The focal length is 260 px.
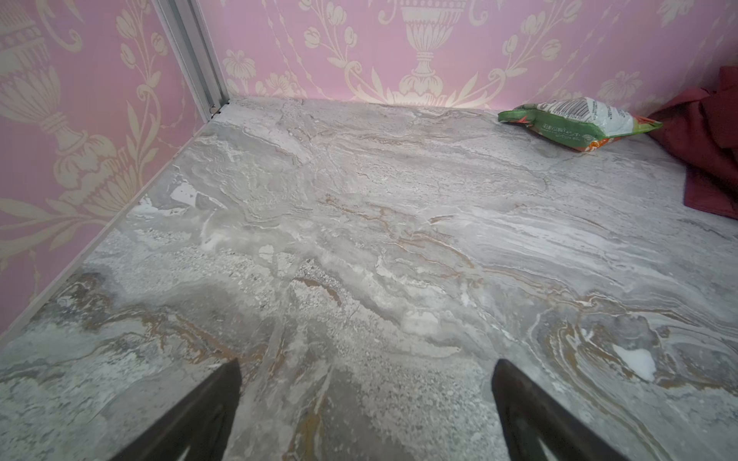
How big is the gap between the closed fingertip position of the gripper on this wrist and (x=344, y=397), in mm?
60

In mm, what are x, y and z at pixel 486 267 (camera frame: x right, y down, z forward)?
(91, 29, 197)

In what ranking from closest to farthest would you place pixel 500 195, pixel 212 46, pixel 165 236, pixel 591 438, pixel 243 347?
pixel 591 438, pixel 243 347, pixel 165 236, pixel 500 195, pixel 212 46

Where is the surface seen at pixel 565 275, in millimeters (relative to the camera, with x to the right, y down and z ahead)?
(149, 34, 194)

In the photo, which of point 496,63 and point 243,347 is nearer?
point 243,347

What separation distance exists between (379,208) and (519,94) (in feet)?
1.026

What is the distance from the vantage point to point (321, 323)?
16.7 cm

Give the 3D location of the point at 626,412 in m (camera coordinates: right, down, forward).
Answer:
(0.140, 0.094, 0.139)

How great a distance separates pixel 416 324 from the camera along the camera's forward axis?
0.549 ft

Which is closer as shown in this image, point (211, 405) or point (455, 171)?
point (211, 405)

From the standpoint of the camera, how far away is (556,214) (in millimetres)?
235

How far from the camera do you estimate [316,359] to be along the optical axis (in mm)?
153

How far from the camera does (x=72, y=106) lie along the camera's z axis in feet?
0.791

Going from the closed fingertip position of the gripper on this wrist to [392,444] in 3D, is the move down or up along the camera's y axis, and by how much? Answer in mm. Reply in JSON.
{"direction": "down", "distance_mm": 50}

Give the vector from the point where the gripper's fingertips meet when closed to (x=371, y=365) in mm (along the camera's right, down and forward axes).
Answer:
(4, 25, 57)

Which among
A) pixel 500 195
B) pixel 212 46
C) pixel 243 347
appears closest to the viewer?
pixel 243 347

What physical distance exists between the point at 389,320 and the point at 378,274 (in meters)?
0.033

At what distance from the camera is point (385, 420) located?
0.135 meters

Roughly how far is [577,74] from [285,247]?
0.446m

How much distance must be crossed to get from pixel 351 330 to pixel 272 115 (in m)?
0.290

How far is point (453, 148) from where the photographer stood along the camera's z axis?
0.301m

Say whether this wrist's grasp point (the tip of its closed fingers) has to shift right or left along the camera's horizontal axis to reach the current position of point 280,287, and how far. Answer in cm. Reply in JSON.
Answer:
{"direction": "left", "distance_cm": 6.0}

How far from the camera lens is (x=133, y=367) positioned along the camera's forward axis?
0.148 meters

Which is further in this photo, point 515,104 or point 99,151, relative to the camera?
point 515,104

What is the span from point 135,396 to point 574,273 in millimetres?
291

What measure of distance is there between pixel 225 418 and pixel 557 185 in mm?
314

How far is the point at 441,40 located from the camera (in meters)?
0.349
